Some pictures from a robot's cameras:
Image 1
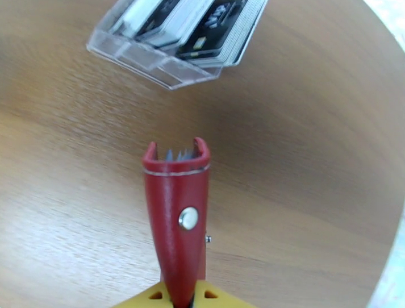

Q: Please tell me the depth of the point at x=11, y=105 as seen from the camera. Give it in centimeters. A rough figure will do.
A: Approximately 17 cm
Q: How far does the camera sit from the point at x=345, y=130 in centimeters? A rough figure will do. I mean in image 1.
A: Approximately 28 cm
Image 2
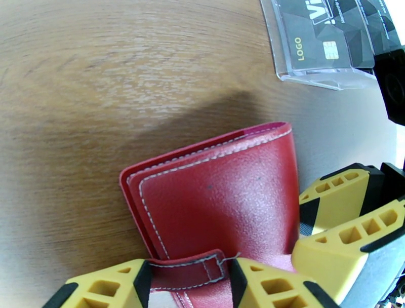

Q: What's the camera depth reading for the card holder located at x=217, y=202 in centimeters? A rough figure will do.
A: Approximately 8 cm
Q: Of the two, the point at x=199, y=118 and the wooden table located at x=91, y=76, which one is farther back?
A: The point at x=199, y=118
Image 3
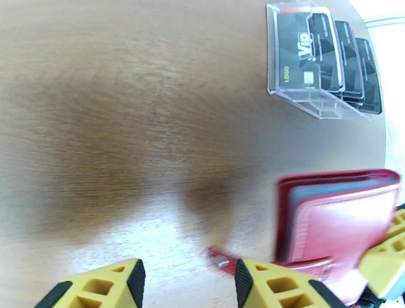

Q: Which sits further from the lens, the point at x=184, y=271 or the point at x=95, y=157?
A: The point at x=184, y=271
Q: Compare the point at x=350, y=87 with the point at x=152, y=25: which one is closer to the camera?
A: The point at x=152, y=25
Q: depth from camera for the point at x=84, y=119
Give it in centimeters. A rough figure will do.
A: Approximately 11 cm
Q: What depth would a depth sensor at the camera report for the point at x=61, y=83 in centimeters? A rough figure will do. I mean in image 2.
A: Approximately 7 cm
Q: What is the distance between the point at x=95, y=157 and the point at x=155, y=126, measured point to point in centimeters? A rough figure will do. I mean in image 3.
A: Approximately 4 cm
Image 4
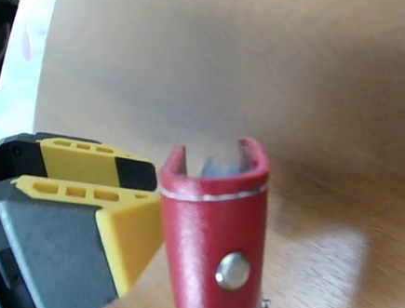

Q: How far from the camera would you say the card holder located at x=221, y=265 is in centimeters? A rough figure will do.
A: Approximately 6 cm
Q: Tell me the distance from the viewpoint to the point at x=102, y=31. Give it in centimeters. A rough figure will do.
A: Approximately 35 cm
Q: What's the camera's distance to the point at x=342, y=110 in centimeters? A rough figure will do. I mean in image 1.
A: Approximately 27 cm
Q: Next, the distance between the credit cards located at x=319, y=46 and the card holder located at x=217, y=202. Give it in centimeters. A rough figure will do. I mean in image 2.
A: Approximately 10 cm
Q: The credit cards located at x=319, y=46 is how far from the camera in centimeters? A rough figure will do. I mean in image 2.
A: Approximately 9 cm
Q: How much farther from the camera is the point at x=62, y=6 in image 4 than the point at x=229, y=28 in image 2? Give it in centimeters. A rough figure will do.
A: 36 cm
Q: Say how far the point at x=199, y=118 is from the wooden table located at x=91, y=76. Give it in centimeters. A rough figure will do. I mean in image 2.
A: Approximately 5 cm
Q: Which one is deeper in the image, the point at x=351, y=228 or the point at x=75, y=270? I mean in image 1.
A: The point at x=351, y=228
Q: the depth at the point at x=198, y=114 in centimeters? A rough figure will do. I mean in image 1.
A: Approximately 22 cm
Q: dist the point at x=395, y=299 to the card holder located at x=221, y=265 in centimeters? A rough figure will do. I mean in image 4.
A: Approximately 13 cm
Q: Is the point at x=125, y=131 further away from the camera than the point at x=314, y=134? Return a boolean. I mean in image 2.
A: False
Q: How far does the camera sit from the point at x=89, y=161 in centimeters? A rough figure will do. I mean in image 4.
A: Approximately 19 cm
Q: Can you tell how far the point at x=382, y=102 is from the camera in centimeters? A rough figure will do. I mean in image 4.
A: Approximately 15 cm
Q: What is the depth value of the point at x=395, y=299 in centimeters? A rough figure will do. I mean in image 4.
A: Approximately 14 cm
